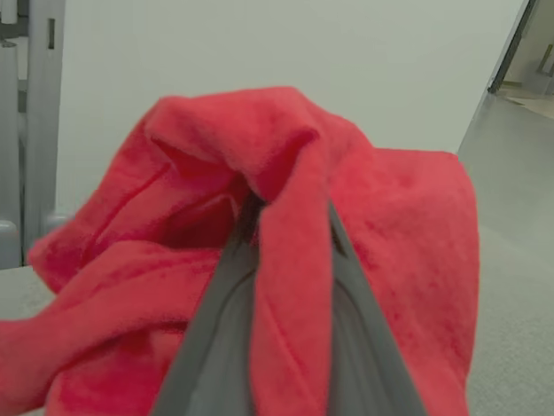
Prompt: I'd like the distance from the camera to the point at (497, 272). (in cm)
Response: 51.3

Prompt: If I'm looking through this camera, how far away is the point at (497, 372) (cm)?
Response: 35.5

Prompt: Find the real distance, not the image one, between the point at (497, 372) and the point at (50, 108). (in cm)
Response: 54.1

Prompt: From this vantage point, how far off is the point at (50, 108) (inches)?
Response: 20.1

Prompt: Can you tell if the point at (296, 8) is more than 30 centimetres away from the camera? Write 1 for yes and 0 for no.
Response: 1

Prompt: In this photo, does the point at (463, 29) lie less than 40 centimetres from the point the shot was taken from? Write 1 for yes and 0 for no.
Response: 0

